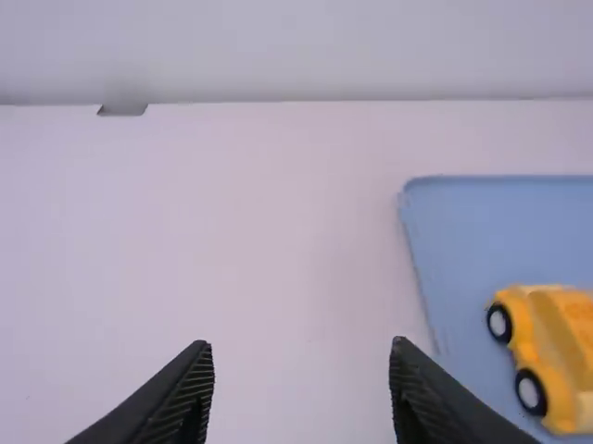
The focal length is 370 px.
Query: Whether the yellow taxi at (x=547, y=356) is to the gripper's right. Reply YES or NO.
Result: YES
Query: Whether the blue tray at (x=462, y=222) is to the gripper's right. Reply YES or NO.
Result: YES
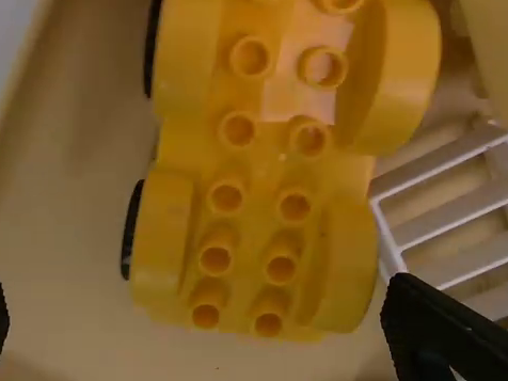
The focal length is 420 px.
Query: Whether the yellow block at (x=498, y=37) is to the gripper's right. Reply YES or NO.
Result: YES
